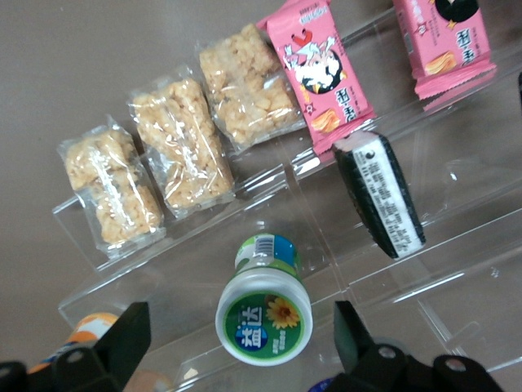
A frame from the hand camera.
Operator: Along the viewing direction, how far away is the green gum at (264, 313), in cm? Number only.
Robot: 17.4
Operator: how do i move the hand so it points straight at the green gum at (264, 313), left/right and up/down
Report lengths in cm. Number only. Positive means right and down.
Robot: (1.0, 1.4)
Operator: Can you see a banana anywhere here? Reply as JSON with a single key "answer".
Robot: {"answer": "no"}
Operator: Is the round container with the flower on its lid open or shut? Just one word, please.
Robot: Shut
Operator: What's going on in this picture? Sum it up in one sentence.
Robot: A gripper hovers over a clear plastic tiered rack holding packaged snacks, including pink packets and clear-wrapped crumbly pieces, along with a white container with a green label.
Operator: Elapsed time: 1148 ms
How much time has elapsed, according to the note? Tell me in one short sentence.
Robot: The elapsed time is 1148 ms.
